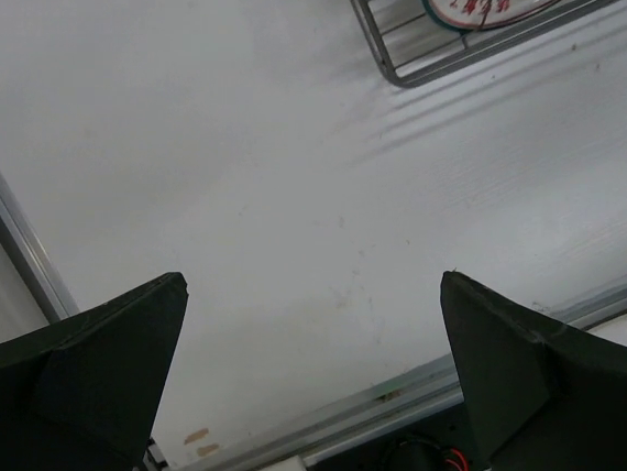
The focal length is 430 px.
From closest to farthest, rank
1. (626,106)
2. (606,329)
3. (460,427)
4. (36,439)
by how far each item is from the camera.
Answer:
(36,439), (626,106), (606,329), (460,427)

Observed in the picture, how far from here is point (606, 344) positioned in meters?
0.081

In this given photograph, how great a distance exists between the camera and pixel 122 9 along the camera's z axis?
39.6 cm

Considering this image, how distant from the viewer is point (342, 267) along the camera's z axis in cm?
41.0

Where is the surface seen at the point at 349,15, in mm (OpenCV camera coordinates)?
(32, -194, 376)

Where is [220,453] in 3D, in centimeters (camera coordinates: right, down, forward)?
(-9.7, 22.9, 45.2)

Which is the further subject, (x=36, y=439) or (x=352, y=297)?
(x=352, y=297)

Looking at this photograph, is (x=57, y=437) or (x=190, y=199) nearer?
(x=57, y=437)

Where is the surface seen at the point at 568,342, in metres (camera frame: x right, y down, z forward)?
(0.049, 0.021, 0.081)

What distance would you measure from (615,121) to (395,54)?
0.201 metres

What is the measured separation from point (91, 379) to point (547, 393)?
90 millimetres

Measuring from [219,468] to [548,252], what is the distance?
0.398 m

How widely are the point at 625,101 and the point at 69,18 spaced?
507mm

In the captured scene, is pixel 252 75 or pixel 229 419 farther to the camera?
pixel 229 419

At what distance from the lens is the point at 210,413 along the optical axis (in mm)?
446

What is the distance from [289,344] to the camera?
16.78 inches

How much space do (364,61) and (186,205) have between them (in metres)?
0.212

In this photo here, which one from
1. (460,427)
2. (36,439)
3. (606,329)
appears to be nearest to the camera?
(36,439)

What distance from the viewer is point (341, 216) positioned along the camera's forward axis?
1.321ft

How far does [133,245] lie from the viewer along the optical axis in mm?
429

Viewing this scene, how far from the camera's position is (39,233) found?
1.436ft

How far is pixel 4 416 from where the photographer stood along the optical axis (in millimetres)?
69

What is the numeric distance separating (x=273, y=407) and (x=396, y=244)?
207 mm
